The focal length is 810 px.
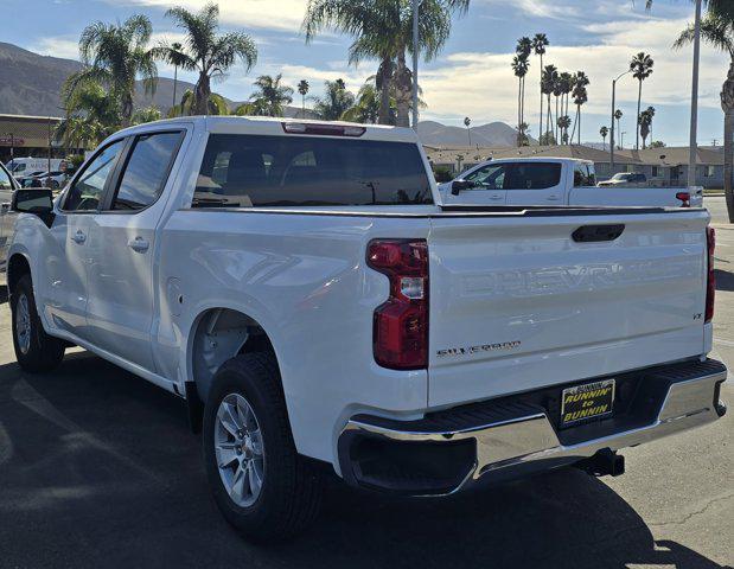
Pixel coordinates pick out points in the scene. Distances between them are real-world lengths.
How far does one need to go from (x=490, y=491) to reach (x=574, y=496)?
0.45 metres

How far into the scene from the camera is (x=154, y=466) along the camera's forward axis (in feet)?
15.4

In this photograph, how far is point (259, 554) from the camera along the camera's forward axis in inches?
144

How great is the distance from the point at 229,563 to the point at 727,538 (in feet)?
7.63

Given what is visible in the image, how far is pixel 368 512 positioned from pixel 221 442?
0.84m

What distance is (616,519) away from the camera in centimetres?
406

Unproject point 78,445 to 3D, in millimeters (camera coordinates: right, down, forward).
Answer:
(-1796, 1001, 5031)

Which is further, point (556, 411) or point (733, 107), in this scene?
point (733, 107)

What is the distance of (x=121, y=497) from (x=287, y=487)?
4.14ft

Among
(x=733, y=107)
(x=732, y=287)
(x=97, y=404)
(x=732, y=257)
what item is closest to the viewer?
(x=97, y=404)

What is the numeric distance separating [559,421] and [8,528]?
8.66ft

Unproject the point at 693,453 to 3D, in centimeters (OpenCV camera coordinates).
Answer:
(202, 105, 500)

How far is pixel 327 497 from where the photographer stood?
430cm

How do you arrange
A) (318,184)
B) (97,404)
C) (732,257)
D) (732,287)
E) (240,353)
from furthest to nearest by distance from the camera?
(732,257), (732,287), (97,404), (318,184), (240,353)

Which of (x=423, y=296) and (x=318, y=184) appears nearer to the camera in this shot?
(x=423, y=296)

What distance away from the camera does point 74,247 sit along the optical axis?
5633 mm

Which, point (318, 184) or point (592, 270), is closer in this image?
point (592, 270)

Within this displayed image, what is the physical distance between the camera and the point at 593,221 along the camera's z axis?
342 centimetres

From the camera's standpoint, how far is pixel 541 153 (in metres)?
67.8

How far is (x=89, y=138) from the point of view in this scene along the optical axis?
162 ft

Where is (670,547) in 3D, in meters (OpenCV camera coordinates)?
(1.41, 1.22, 3.75)

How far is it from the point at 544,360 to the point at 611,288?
1.59 ft

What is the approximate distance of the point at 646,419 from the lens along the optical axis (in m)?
3.64
